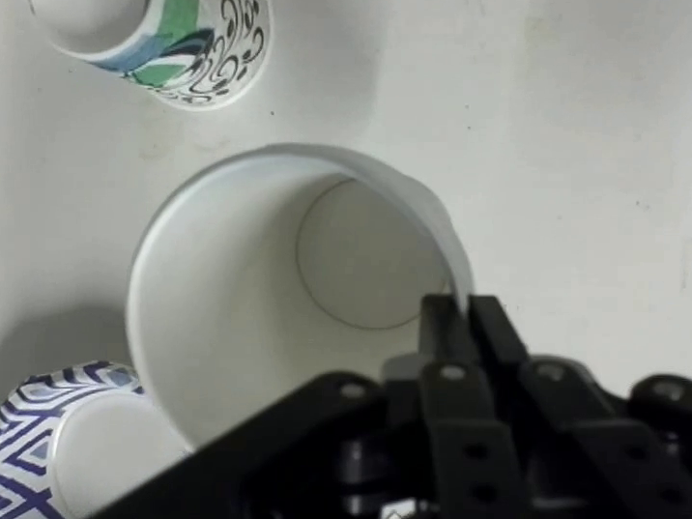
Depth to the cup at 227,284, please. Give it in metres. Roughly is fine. 0.23 m
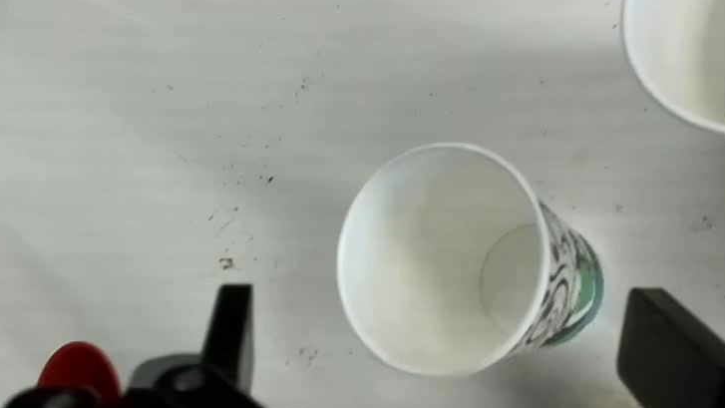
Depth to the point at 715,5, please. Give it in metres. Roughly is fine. 0.29 m
